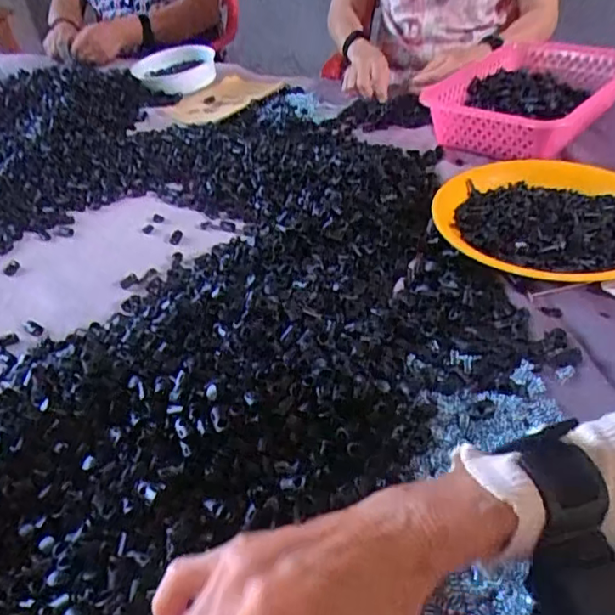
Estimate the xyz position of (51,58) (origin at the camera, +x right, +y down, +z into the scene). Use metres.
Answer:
(-0.585, -0.569, 1.318)

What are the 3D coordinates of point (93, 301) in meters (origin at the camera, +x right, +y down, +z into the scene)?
(-0.242, -0.006, 0.653)

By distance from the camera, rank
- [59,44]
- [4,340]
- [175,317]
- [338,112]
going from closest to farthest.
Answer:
[175,317]
[4,340]
[338,112]
[59,44]

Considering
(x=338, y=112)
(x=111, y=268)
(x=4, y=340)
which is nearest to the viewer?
(x=4, y=340)

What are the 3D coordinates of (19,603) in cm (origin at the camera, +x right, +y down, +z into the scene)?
(-18.3, 18.8, 36.7)

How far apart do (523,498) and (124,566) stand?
263 millimetres

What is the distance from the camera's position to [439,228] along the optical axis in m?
0.632

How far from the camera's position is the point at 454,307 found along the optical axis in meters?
0.561

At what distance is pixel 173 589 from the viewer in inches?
10.18

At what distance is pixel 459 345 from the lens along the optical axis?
1.727 ft

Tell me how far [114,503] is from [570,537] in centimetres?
29.8

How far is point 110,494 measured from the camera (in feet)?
1.363

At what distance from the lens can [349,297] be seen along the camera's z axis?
22.75 inches

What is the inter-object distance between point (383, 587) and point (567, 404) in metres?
0.311

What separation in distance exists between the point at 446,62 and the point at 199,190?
548 mm

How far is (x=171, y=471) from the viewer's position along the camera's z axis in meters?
0.412

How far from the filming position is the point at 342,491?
409 millimetres

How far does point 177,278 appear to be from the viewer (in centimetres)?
64.2

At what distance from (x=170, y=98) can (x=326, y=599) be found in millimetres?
1044

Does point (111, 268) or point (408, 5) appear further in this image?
point (408, 5)

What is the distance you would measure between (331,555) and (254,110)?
2.968 feet

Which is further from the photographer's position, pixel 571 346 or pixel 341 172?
pixel 341 172

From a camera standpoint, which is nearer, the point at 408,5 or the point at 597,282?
the point at 597,282
